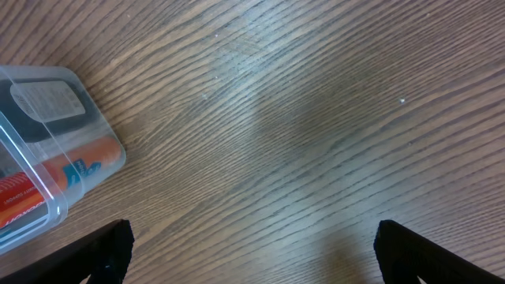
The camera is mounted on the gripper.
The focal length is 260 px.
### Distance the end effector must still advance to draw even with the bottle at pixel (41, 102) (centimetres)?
12.0

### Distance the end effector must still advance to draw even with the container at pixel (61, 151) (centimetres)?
9.9

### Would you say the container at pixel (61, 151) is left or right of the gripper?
left

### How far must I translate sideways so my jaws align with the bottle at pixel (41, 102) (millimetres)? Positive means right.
-164

